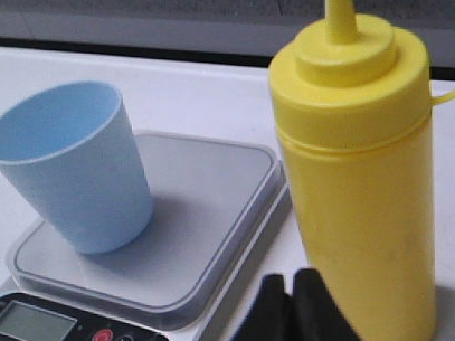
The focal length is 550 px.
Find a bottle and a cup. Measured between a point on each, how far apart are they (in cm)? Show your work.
Bottle: pixel (351, 95), depth ≈ 19.0 cm
Cup: pixel (75, 159), depth ≈ 27.8 cm
Difference in the image plane ≈ 13.1 cm
Depth difference = 27.8 − 19.0 = 8.8 cm
Straight-line distance = √(difference in the image plane² + depth difference²) = √(13.1² + 8.8²) = 15.8 cm
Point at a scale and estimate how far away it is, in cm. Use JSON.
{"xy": [97, 339], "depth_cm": 30.9}
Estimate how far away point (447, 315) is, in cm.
30.5
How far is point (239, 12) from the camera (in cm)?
51.8
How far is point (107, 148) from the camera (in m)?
0.290
